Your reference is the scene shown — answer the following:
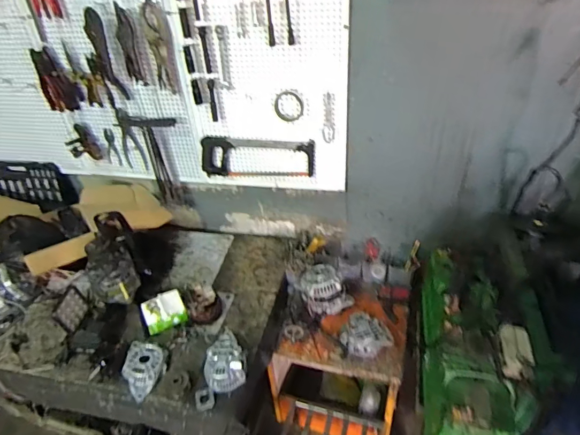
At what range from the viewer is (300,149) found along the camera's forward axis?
131.4 cm

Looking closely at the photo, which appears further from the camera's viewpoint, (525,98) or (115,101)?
(115,101)

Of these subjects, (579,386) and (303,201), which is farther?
(303,201)

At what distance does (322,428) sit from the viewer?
1372 mm

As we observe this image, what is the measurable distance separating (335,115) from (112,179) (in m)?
0.959

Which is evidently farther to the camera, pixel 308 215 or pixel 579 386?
pixel 308 215

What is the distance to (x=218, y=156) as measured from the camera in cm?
138.0

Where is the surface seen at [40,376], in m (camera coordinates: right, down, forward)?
(-0.723, 0.459, 1.170)

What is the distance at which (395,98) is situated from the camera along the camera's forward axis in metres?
1.184

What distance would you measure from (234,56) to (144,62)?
28.6 centimetres

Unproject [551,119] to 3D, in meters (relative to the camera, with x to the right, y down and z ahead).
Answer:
(0.723, -0.269, 1.114)

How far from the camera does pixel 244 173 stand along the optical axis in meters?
1.422

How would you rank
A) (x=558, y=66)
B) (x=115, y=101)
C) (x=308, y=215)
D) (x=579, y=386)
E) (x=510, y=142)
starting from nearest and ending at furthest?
(x=579, y=386) < (x=558, y=66) < (x=510, y=142) < (x=115, y=101) < (x=308, y=215)

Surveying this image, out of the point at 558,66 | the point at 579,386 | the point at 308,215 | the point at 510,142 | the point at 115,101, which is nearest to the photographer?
the point at 579,386

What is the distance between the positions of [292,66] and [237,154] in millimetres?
357

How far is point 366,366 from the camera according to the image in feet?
4.032

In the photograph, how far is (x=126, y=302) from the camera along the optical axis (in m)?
1.323

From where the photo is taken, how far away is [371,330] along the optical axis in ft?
4.077

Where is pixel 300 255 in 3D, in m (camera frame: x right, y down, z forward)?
(0.038, 0.140, 1.479)

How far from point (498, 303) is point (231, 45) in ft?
3.522

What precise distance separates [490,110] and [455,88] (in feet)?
0.394

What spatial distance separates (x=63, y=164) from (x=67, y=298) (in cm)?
67.9

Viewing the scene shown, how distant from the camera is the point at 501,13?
0.982m
